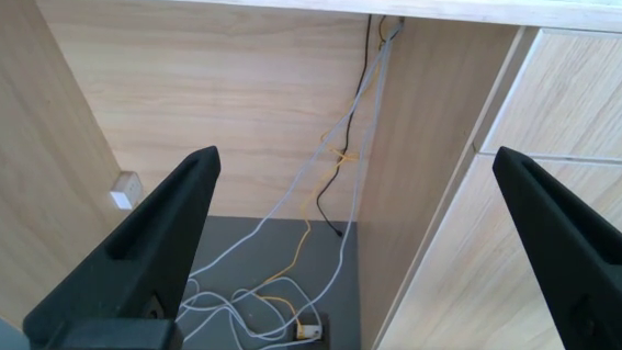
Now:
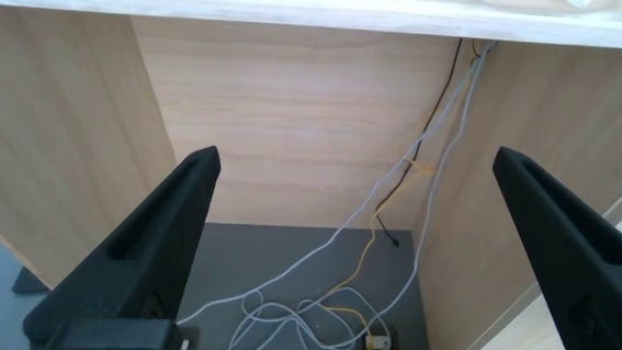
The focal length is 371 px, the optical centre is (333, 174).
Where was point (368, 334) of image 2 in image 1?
[297, 322]
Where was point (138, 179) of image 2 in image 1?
[54, 165]
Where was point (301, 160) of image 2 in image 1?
[233, 150]
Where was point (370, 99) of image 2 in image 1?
[290, 87]
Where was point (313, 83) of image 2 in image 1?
[231, 71]
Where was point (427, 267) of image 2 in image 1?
[361, 257]
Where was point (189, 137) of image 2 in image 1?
[119, 126]
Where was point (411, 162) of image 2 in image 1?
[343, 152]
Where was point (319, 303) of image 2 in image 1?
[254, 292]
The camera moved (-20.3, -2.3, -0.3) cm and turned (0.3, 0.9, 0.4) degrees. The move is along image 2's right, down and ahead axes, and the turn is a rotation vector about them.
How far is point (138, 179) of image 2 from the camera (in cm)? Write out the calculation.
Match in image 1: (54, 165)
Lens distortion: small
With the camera's turn undone = (54, 165) rotated by (-0.3, -0.9, -0.4) degrees = (45, 169)
Parallax in x = 45 - 138 = -93 px
Pixels from centre = 45 - 333 = -288 px
Depth = (focal length * move right - pixels from centre * move ahead) / parallax = (371 * (-20.3) - (-288) * (-0.3)) / (-93) = (-7531.3 - 86.4) / (-93) = -7617.7 / (-93) = 81.9 cm
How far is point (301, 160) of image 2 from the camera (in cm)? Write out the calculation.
Match in image 1: (233, 150)
Lens distortion: small
With the camera's turn undone = (233, 150) rotated by (-0.3, -0.9, -0.4) degrees = (227, 153)
Parallax in x = 227 - 301 = -74 px
Pixels from centre = 227 - 333 = -106 px
Depth = (focal length * move right - pixels from centre * move ahead) / parallax = (371 * (-20.3) - (-106) * (-0.3)) / (-74) = (-7531.3 - 31.8) / (-74) = -7563.1 / (-74) = 102.2 cm
